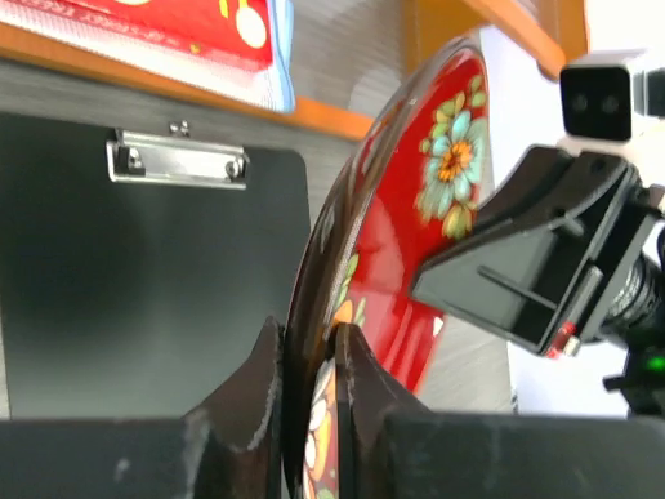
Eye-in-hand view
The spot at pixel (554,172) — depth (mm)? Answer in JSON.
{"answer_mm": 256}
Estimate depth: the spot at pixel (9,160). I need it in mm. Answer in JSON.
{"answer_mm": 237}
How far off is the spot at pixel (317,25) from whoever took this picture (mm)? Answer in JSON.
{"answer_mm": 423}
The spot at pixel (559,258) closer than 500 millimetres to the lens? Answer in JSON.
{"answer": true}
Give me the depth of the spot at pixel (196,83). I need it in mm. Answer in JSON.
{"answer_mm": 293}
